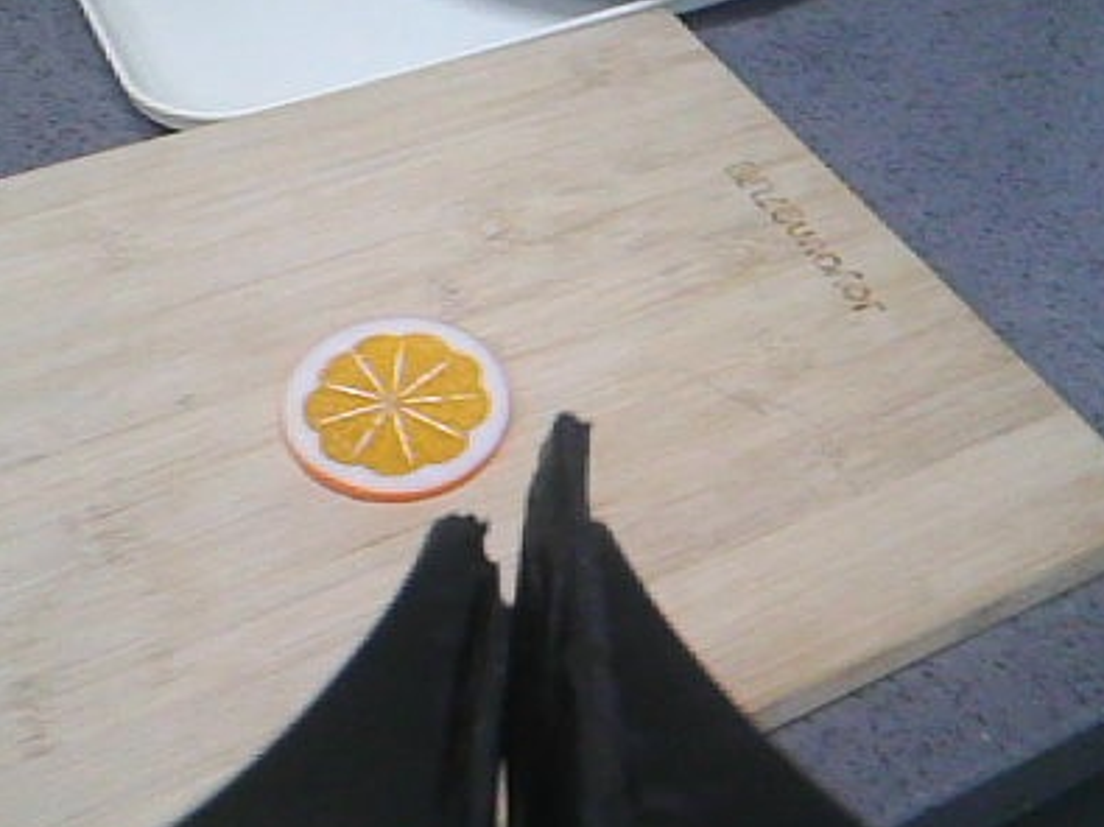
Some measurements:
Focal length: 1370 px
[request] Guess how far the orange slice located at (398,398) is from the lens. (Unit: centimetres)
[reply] 34.6 centimetres
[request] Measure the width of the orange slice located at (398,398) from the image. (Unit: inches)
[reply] 2.2 inches
